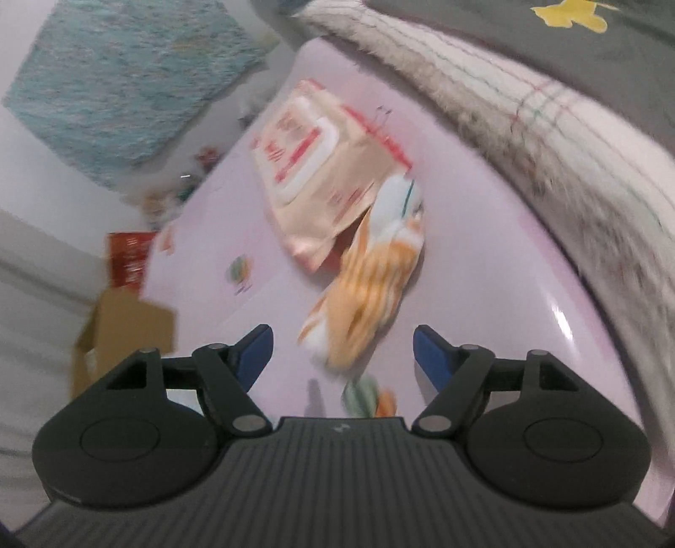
Q1. pixel [444, 208] further than 23cm from cam
Write 1 for yes and 0 for no.
A1. 0

Q2. I want to know how far pixel [600, 173] is from the camera. Use centimetres. Tell me briefly.
A2. The distance from the camera to pixel [600, 173] is 8.1cm.

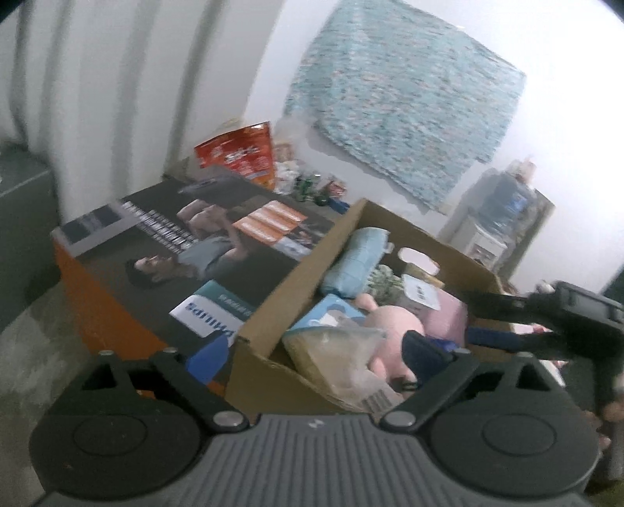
Q3. pixel [216, 302] further than 18cm from cam
Write 1 for yes and 0 for no.
A3. 1

Q4. I want to know how far pixel [231, 25] is from the camera. Use centimetres. Tell me briefly.
A4. The distance from the camera to pixel [231, 25] is 102.4cm.

